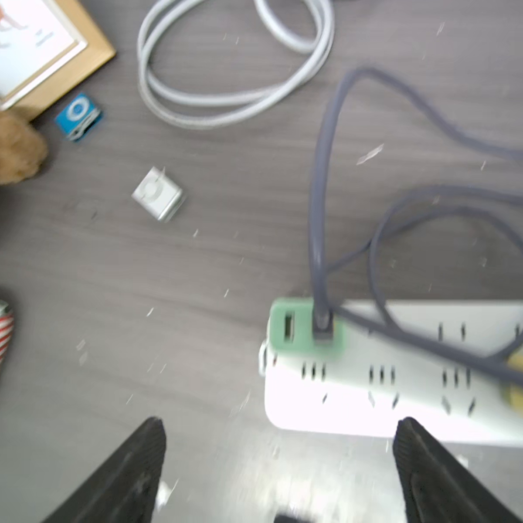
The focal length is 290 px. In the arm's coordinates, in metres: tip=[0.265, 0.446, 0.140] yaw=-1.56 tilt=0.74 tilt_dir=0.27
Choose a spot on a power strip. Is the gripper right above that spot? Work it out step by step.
Power strip: pixel (335, 407)
Where the gripper would land: (320, 389)
Error right in the image ≈ 0.008 m
Error up in the image ≈ -0.009 m
Image right, in the arm's axes = (cos(yaw), sin(yaw)) = (cos(-1.56), sin(-1.56)) = (0.011, -1.000)
Image up, in the arm's axes = (-sin(yaw), cos(yaw)) = (1.000, 0.011)
Move = error right * image right + error up * image up = 0.008 * (0.011, -1.000) + (-0.009) * (1.000, 0.011) = (-0.009, -0.008) m
Target = tip + move = (0.265, 0.446) + (-0.009, -0.008) = (0.256, 0.438) m
Distance to move = sqrt((-0.009)^2 + (-0.008)^2) = 0.012 m
Lined up (within 0.02 m)? 0.012 < 0.02, so yes
